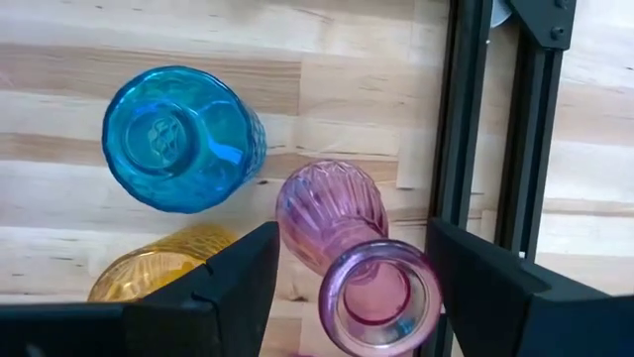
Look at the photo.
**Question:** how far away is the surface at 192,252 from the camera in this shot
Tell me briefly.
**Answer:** Around 156 mm.

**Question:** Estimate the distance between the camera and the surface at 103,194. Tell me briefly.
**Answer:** About 215 mm.

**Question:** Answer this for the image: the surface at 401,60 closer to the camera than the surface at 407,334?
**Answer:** nope

